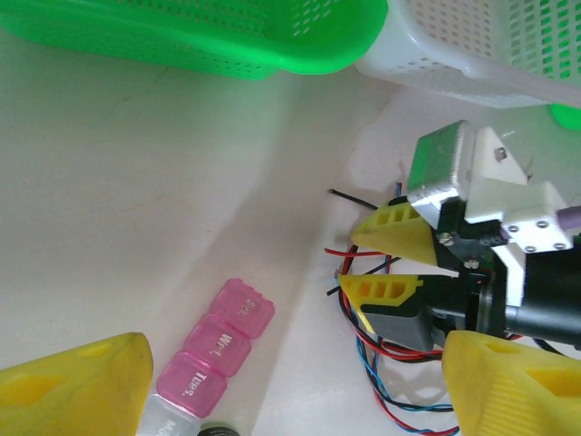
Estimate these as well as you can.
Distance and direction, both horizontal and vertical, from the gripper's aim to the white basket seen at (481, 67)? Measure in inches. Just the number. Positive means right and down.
(4.8, -2.4)
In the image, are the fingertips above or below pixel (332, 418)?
above
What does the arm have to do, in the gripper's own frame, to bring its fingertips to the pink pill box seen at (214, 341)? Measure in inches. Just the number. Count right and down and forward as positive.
(-2.0, 4.0, 4.1)
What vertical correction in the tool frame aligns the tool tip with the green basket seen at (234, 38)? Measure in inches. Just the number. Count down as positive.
-3.0
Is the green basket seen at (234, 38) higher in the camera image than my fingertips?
yes
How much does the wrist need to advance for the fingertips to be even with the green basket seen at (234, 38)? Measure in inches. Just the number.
4.9
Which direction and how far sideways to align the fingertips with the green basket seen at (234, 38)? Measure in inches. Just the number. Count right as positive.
-1.2
